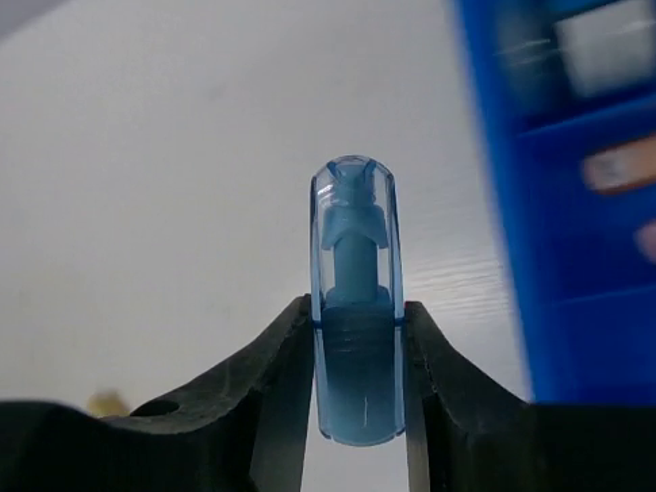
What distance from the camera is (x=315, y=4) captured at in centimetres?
38.1

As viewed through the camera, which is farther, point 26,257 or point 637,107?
point 26,257

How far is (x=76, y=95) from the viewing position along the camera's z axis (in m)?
0.515

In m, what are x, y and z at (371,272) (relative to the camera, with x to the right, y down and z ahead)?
(0.010, 0.006, 0.127)

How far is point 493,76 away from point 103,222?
1.230 feet

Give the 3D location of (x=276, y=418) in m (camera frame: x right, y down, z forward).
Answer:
(-0.008, 0.028, 0.088)

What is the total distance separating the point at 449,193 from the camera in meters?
0.328

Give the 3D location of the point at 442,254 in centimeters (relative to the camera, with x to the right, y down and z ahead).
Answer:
(7.2, 0.6, 32.9)

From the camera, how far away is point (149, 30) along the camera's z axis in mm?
467

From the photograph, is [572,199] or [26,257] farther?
[26,257]

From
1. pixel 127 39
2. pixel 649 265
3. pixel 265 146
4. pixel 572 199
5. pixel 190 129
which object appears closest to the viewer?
pixel 649 265

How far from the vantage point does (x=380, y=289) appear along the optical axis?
0.128m

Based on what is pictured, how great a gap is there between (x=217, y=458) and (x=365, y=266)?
74mm

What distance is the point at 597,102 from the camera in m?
0.253

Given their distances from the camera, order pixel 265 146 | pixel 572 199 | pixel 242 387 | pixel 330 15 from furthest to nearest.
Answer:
pixel 265 146 → pixel 330 15 → pixel 572 199 → pixel 242 387

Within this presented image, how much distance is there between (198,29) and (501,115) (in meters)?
0.292

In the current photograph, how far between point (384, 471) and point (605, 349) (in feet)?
0.536

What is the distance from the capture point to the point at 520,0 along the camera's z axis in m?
0.245

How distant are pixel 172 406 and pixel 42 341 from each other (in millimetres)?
524

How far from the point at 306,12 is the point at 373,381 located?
0.326m

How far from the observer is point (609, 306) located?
0.276 meters

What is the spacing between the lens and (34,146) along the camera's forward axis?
0.546 m

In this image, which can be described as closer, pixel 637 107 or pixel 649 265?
pixel 637 107
